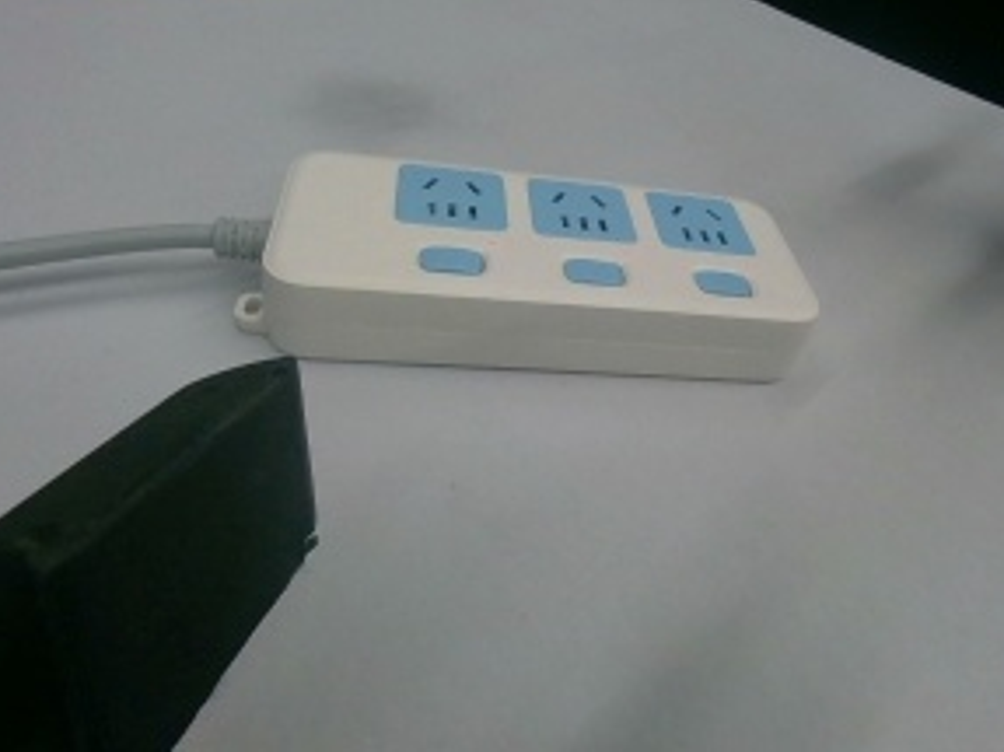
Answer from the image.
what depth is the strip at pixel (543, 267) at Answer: 8.8 in
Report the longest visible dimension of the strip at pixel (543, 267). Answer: 6.4 in
